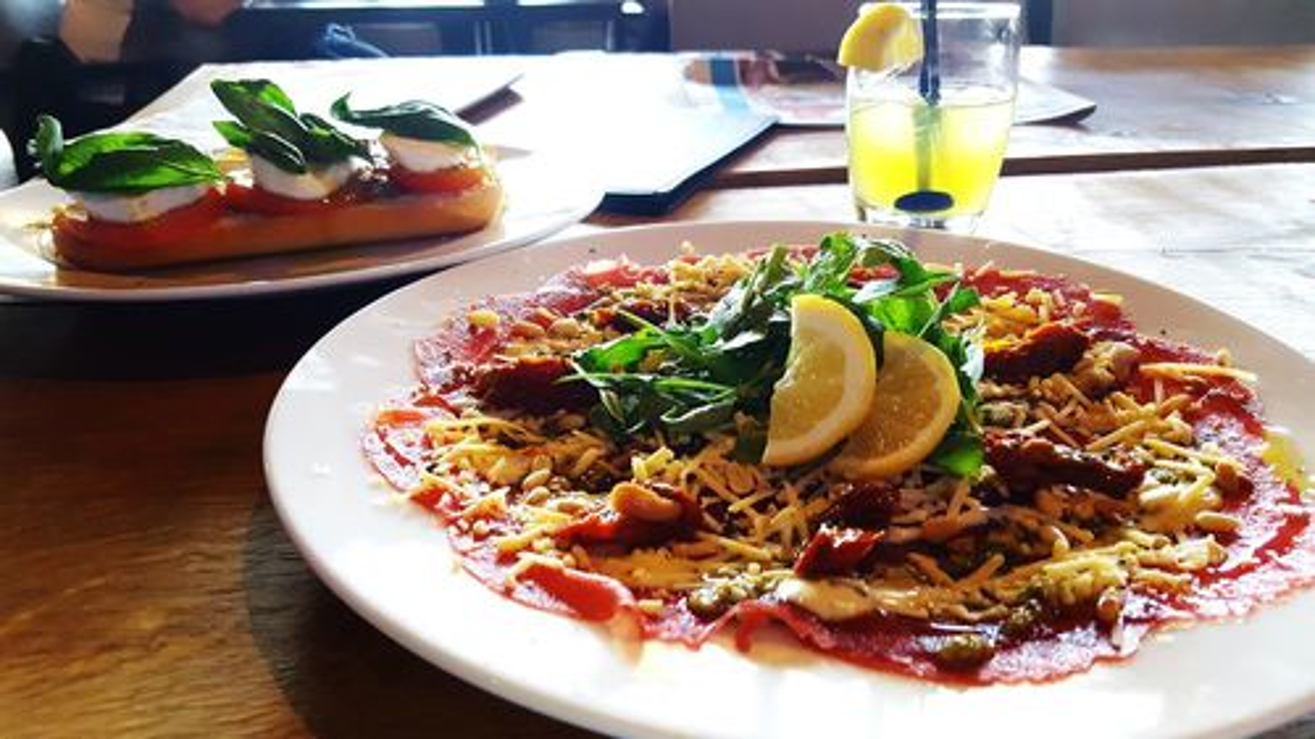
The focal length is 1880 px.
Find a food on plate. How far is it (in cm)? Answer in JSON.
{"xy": [266, 185], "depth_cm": 75.5}
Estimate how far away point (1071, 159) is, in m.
0.996
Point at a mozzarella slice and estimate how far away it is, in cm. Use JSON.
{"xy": [138, 203], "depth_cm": 72.3}
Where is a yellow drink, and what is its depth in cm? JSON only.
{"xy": [927, 153], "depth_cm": 84.6}
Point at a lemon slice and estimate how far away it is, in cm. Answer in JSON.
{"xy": [819, 382], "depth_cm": 58.8}
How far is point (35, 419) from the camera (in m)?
0.663
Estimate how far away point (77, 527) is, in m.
0.599
